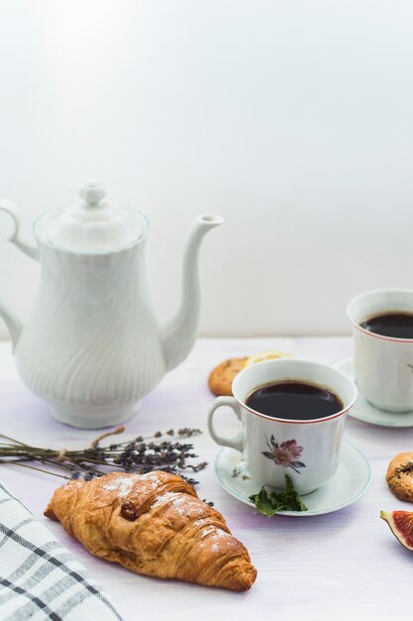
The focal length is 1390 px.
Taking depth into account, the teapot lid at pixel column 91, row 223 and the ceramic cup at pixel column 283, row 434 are 25 cm apart.
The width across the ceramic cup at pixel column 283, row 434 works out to 11 cm.
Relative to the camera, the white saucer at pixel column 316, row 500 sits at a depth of 114 cm.
